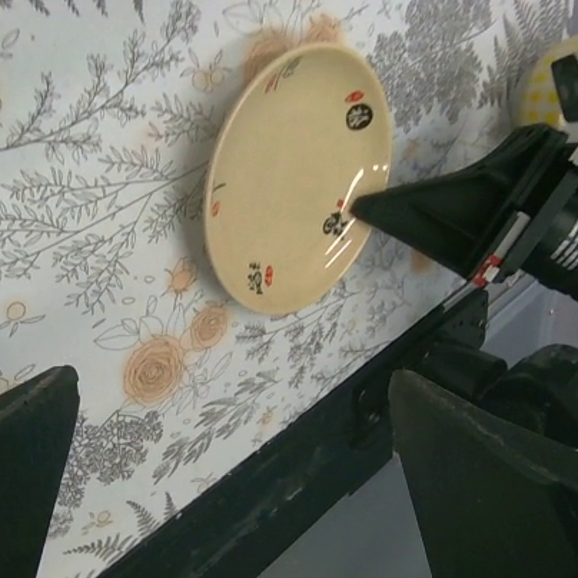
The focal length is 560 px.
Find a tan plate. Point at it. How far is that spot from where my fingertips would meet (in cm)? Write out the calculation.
Where the fingertips would meet: at (232, 382), depth ≈ 14.9 cm
Tan plate: at (304, 145), depth ≈ 33.0 cm
Ahead = object depth − fingertip depth = 33.0 − 14.9 = 18.1 cm
Right of the fingertips ≈ 4.0 cm
Down from the fingertips ≈ -11.7 cm
Distance = √(ahead² + right² + down²) = √(18.1² + 4.0² + (-11.7)²) = 21.9 cm
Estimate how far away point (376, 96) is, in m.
0.329
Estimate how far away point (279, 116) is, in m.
0.309
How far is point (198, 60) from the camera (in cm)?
26.9
